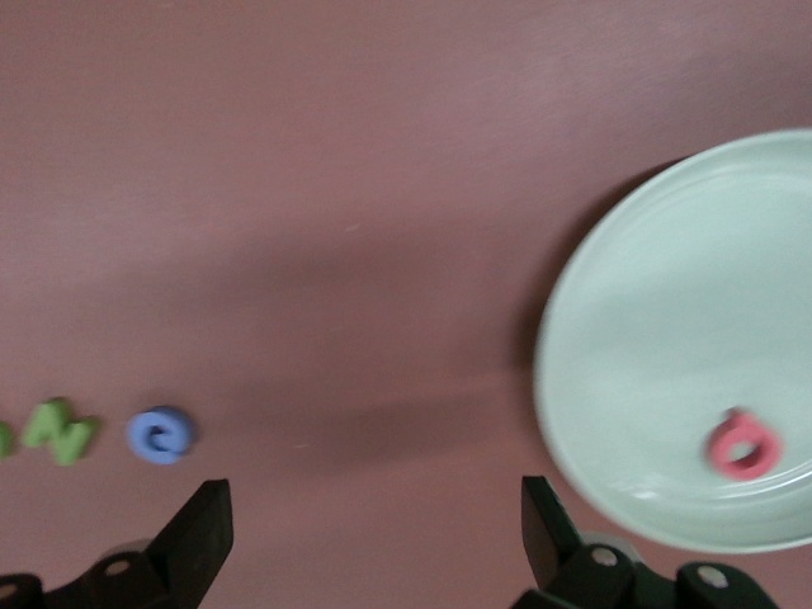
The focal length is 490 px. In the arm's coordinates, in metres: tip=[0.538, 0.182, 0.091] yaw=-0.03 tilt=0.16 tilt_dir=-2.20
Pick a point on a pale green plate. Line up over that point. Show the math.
Pale green plate: at (661, 354)
Where the gripper would land: (402, 375)
Error right in the image ≈ 0.130 m
Error up in the image ≈ 0.014 m
Image right, in the arm's axes = (cos(yaw), sin(yaw)) = (cos(-0.03), sin(-0.03)) = (1.000, -0.030)
Image up, in the arm's axes = (-sin(yaw), cos(yaw)) = (0.030, 1.000)
Move = error right × image right + error up × image up = 0.130 × (1.000, -0.030) + 0.014 × (0.030, 1.000) = (0.130, 0.010) m
Goal = tip + move = (0.538, 0.182) + (0.130, 0.010) = (0.668, 0.192) m
Length of the move = √(0.130² + 0.010²) = 0.130 m
Lined up already (within 0.02 m)? 0.130 ≥ 0.02, so no
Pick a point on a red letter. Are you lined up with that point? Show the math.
Red letter: at (745, 447)
Where the gripper would land: (402, 375)
Error right in the image ≈ 0.177 m
Error up in the image ≈ -0.035 m
Image right, in the arm's axes = (cos(yaw), sin(yaw)) = (cos(-0.03), sin(-0.03)) = (1.000, -0.030)
Image up, in the arm's axes = (-sin(yaw), cos(yaw)) = (0.030, 1.000)
Move = error right × image right + error up × image up = 0.177 × (1.000, -0.030) + (-0.035) × (0.030, 1.000) = (0.176, -0.040) m
Goal = tip + move = (0.538, 0.182) + (0.176, -0.040) = (0.714, 0.142) m
Length of the move = √(0.176² + (-0.040)²) = 0.180 m
Lined up (within 0.02 m)? 0.180 ≥ 0.02, so no
